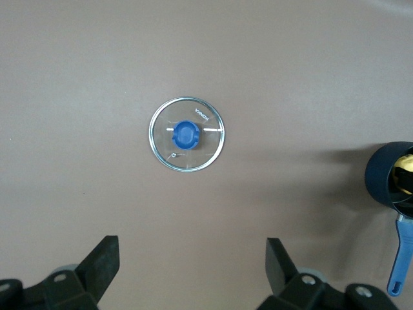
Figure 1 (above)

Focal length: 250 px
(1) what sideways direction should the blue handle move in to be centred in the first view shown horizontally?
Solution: Left.
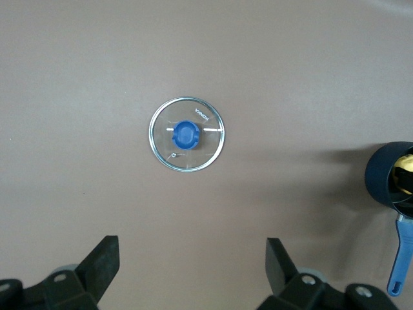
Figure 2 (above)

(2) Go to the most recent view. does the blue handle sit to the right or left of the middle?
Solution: Right.
